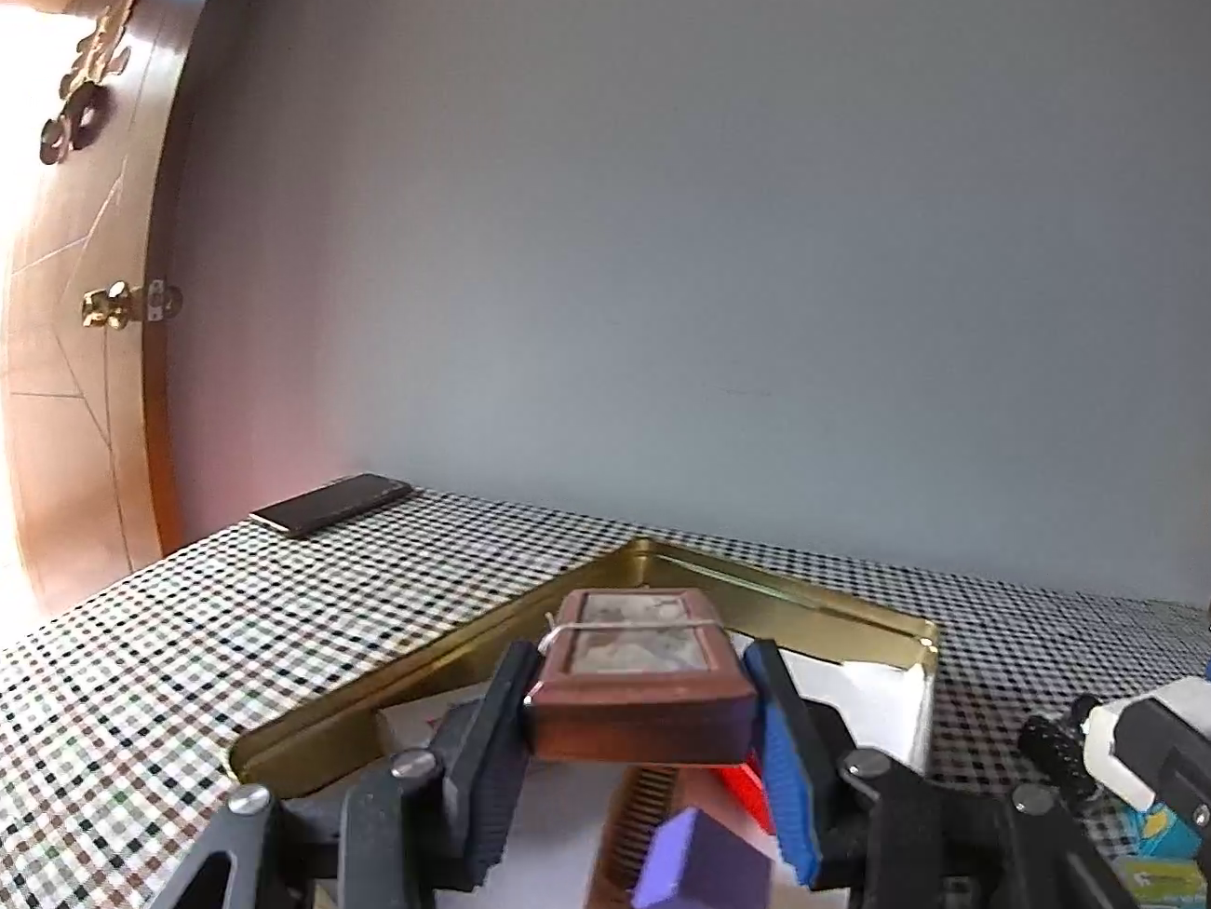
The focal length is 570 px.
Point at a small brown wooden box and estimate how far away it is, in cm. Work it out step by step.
Position in the image: (644, 685)
Opposite edges: (535, 677), (747, 677)
Apparent size = 747 − 535 = 212 px
True size ≈ 3.9 cm
Depth = focal length × true size ÷ apparent size = 570 × 3.9 ÷ 212 = 10.5 cm
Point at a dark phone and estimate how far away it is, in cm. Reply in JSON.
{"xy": [332, 504], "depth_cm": 46.2}
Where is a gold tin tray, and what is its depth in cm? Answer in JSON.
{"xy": [435, 667], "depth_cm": 22.1}
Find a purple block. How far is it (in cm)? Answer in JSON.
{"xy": [705, 886], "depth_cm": 13.6}
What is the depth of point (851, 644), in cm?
30.7
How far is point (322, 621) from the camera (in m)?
0.30
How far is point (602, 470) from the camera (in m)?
0.54
